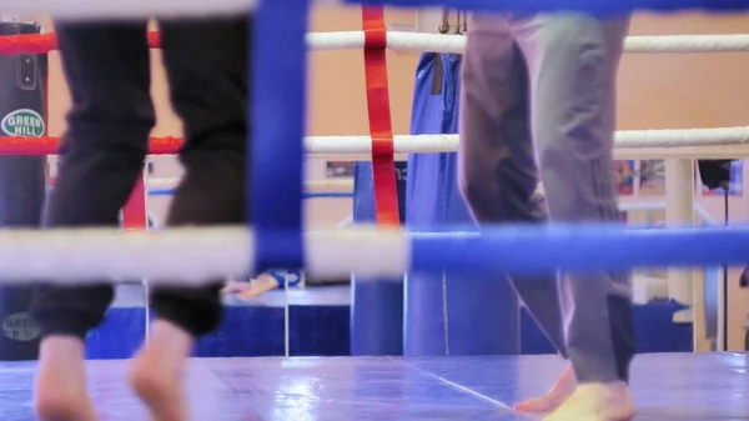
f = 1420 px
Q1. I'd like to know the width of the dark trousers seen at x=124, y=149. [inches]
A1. 14.6 in

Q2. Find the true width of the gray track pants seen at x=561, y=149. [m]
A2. 0.355 m

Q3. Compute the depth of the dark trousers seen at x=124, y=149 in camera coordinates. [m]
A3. 2.938 m

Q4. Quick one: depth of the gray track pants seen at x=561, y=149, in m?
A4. 3.269 m

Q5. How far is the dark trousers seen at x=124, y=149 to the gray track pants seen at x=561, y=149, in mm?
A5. 1001 mm

